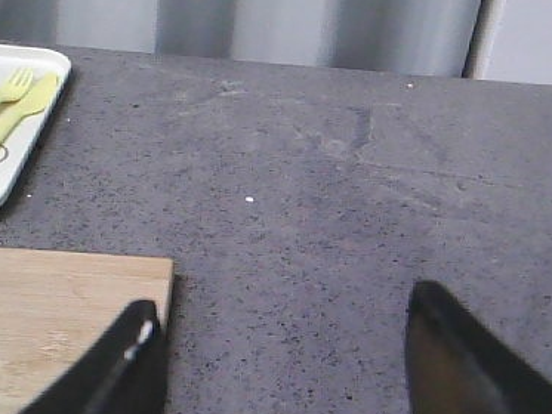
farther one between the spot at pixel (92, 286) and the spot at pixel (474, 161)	the spot at pixel (474, 161)
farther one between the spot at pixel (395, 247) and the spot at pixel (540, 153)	the spot at pixel (540, 153)
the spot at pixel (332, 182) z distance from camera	563 mm
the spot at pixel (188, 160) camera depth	568 mm
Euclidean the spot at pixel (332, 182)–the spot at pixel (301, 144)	58 mm
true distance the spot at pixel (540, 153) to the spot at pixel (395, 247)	210 mm
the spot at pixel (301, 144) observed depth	604 mm
